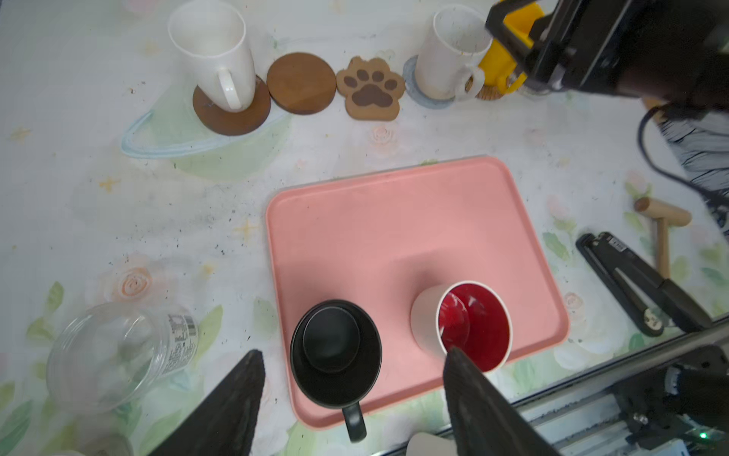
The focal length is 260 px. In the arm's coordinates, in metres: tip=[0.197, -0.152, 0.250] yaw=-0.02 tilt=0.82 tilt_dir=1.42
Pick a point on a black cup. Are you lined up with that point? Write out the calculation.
Black cup: pixel (335, 341)
Going straight down, the gripper lands at: (326, 334)
Gap right in the image ≈ 0.011 m
Gap up in the image ≈ -0.007 m
Image right, in the arm's axes = (cos(yaw), sin(yaw)) = (cos(-0.02), sin(-0.02)) = (1.000, -0.020)
Image up, in the arm's axes = (-sin(yaw), cos(yaw)) = (0.020, 1.000)
Move = gap right × image right + gap up × image up = 0.011 × (1.000, -0.020) + (-0.007) × (0.020, 1.000) = (0.011, -0.007) m
New position = tip + move = (0.197, -0.152) + (0.011, -0.007) = (0.208, -0.159) m
Length of the move = √(0.011² + (-0.007)²) = 0.013 m
Lined up (within 0.02 m)? 0.013 < 0.02, so yes
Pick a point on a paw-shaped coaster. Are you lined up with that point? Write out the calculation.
Paw-shaped coaster: pixel (370, 86)
Going straight down, the gripper lands at: (326, 334)
Gap right in the image ≈ 0.064 m
Gap up in the image ≈ 0.361 m
Image right, in the arm's axes = (cos(yaw), sin(yaw)) = (cos(-0.02), sin(-0.02)) = (1.000, -0.020)
Image up, in the arm's axes = (-sin(yaw), cos(yaw)) = (0.020, 1.000)
Move = gap right × image right + gap up × image up = 0.064 × (1.000, -0.020) + 0.361 × (0.020, 1.000) = (0.071, 0.360) m
New position = tip + move = (0.197, -0.152) + (0.071, 0.360) = (0.268, 0.208) m
Length of the move = √(0.071² + 0.360²) = 0.367 m
Lined up (within 0.02 m)? 0.367 ≥ 0.02, so no
